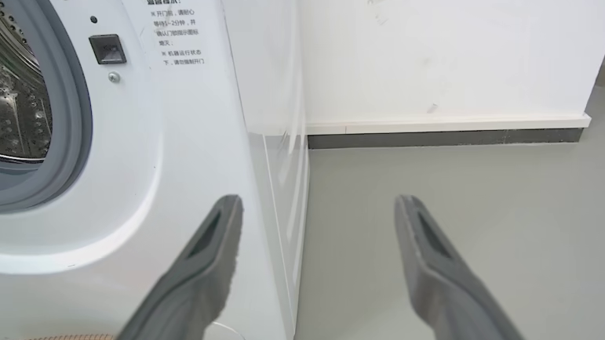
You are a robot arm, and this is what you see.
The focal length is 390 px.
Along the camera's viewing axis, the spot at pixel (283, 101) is 51 cm out.
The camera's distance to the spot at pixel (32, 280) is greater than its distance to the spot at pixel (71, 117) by 12 cm.
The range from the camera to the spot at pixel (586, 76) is 86 cm.
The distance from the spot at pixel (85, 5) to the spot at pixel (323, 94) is 69 cm.
